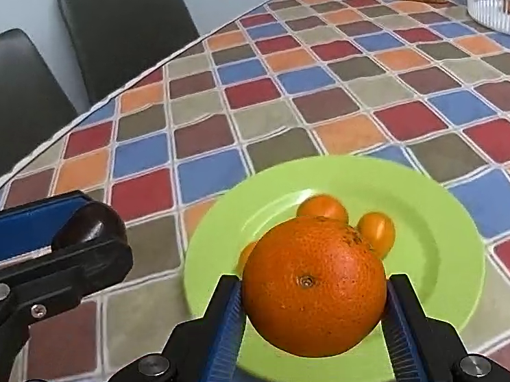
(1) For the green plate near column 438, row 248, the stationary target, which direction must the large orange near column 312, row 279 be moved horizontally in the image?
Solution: right
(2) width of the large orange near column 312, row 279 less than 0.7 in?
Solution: No
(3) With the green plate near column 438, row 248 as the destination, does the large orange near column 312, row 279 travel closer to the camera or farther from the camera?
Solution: farther
